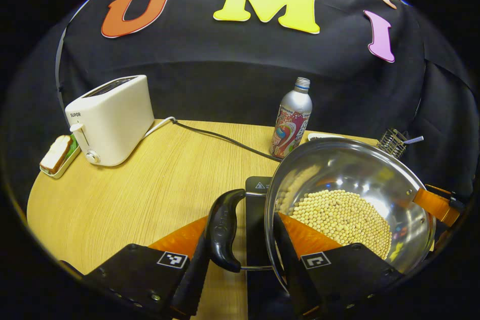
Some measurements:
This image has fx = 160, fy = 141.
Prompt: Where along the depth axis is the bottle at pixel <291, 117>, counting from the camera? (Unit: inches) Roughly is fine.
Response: 11 in

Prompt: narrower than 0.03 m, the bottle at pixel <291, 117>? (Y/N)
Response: N

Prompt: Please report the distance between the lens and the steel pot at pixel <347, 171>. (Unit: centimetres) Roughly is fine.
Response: 24 cm

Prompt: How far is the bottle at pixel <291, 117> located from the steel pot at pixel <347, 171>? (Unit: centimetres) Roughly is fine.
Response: 14 cm

